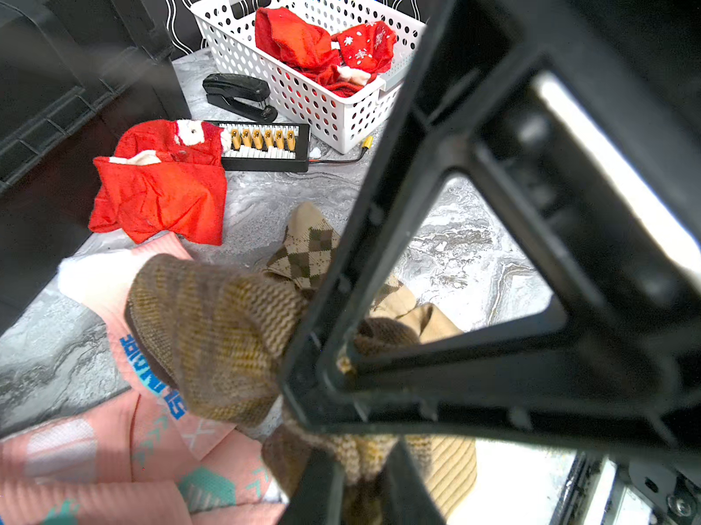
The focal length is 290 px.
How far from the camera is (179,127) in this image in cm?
35.2

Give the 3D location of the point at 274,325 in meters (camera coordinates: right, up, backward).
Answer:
(-0.022, -0.017, -0.089)

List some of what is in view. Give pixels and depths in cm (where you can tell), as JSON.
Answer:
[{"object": "stapler", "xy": [238, 92], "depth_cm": 39.9}, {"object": "mustard plaid sock", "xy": [221, 337]}, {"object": "connector strip", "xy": [263, 144], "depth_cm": 38.1}]

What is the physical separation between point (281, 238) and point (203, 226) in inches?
3.06

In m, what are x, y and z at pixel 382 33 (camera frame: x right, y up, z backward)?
(0.046, 0.301, -0.398)

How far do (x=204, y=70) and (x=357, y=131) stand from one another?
0.946ft

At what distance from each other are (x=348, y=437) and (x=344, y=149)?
35.7 cm

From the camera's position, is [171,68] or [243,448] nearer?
[243,448]

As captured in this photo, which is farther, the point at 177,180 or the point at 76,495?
the point at 177,180

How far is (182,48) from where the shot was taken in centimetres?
46.4

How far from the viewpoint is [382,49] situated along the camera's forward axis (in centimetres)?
39.8

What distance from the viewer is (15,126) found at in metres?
0.24

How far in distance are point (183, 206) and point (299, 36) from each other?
0.25 meters

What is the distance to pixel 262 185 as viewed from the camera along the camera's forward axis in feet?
1.20

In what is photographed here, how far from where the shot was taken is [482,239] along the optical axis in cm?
33.3

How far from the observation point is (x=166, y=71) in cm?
34.0

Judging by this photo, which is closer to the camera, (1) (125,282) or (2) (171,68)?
(1) (125,282)

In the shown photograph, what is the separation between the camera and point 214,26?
1.259 ft
